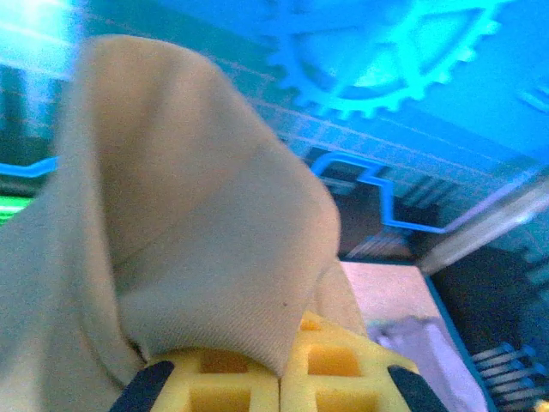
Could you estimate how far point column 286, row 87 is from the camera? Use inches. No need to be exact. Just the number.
16
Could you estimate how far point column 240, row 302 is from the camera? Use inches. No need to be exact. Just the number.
3
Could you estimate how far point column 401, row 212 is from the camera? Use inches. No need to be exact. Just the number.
28
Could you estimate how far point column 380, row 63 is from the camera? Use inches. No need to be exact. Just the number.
16
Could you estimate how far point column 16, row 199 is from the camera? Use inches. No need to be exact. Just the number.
17
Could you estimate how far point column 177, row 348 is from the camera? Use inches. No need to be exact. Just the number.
3
